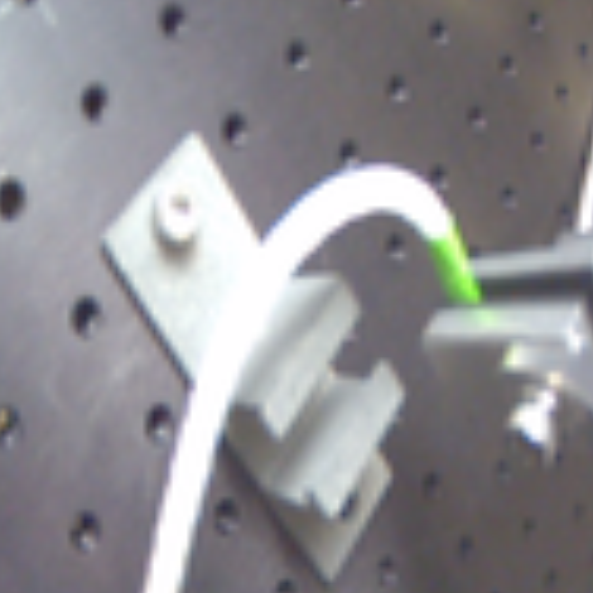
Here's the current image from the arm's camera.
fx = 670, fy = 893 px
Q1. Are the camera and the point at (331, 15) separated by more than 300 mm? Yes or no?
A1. no

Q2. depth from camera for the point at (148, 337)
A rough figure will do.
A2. 145 mm

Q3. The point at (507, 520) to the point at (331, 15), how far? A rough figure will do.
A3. 139 mm

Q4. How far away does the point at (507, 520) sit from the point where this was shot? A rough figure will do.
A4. 217 mm

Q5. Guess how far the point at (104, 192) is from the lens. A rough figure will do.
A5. 139 mm

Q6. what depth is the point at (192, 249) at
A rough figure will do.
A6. 147 mm

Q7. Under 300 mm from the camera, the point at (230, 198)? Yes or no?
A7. yes

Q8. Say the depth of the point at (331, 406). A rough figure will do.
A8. 160 mm

